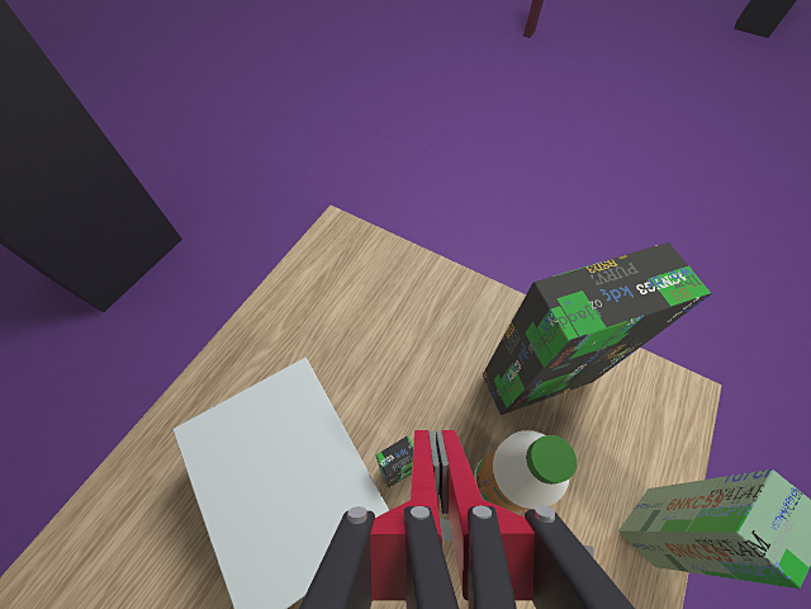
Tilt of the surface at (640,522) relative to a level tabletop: 90°
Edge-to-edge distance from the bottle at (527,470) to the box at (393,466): 0.060 m
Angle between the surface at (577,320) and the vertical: 90°
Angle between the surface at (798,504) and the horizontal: 0°
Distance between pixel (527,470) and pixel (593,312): 0.119 m
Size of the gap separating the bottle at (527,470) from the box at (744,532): 0.087 m
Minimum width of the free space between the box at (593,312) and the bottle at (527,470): 0.039 m
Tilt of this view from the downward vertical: 29°
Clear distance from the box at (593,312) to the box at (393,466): 0.110 m
